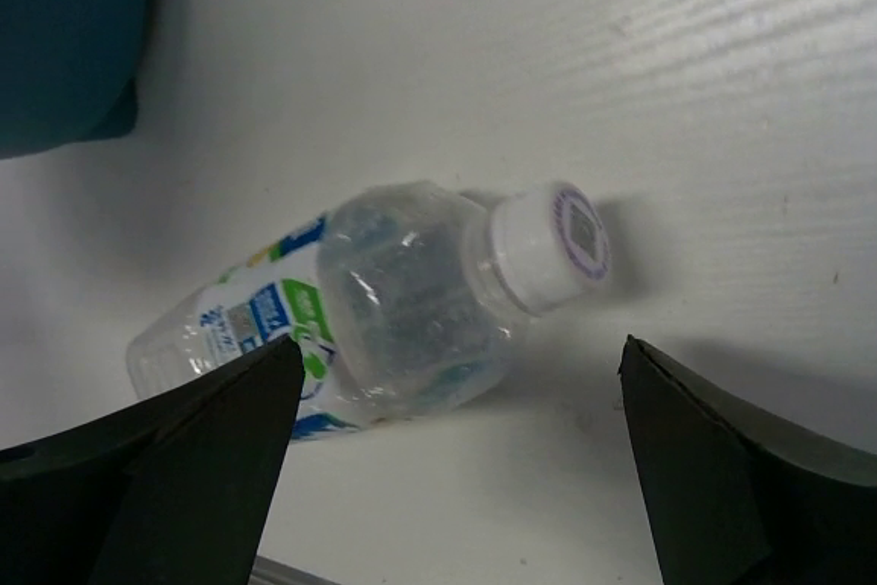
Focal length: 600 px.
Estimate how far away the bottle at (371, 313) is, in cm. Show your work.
True size ≈ 6.2 cm
Edges: (319, 217), (427, 414)
Apparent size = √((427 − 319)² + (414 − 217)²) = 225 px
Distance from the camera = focal length × true size ÷ apparent size = 600 × 6.2 ÷ 225 = 16.5 cm
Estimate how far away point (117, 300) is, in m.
0.363
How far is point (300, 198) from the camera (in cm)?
24.7
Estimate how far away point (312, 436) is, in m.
0.185
